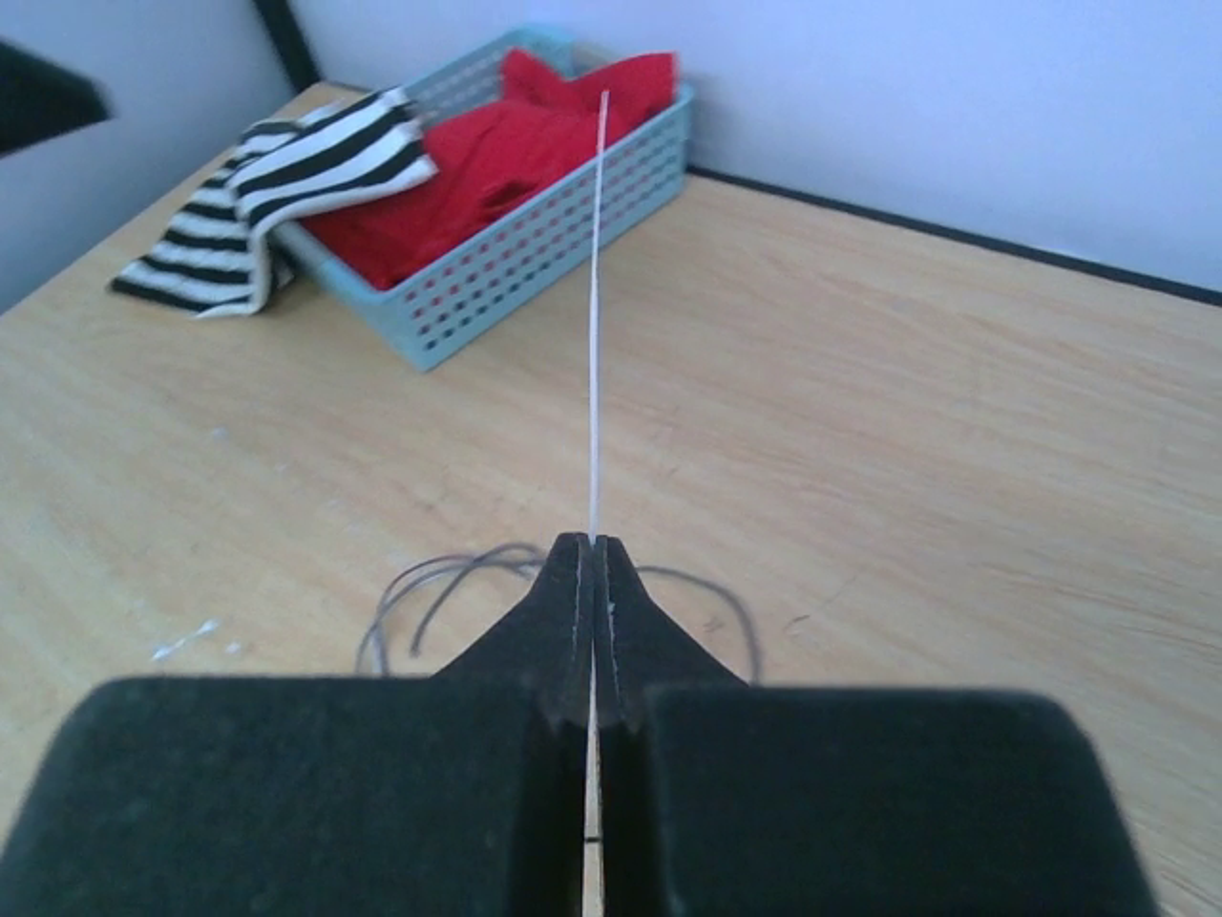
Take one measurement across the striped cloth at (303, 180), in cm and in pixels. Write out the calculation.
True size ≈ 27.2 cm
Endpoints: (152, 298), (408, 99)
Apparent size = √((408 - 152)² + (298 - 99)²) = 324 px
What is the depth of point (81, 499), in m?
0.511
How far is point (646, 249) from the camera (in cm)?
59.0
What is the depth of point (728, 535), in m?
0.435
